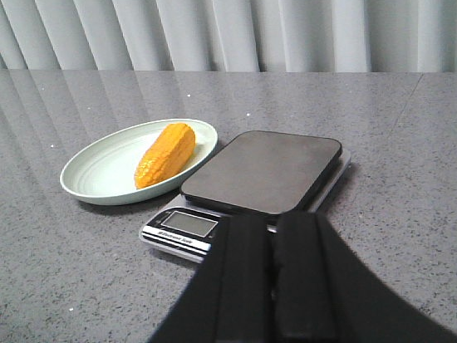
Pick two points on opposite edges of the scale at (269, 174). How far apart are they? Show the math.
Physical size ≈ 22.6 cm
Edges: (141, 239), (339, 142)
Apparent size = √((339 − 141)² + (239 − 142)²) = 220 px
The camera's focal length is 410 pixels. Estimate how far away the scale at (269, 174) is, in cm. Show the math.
Distance = focal length × physical size / apparent size = 410 × 22.6 / 220 = 42.1 cm
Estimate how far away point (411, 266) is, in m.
0.329
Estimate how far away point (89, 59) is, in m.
1.043
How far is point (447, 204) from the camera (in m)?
0.389
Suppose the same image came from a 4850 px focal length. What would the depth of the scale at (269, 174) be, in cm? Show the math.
Distance = focal length × physical size / apparent size = 4850 × 22.6 / 220 = 498.2 cm
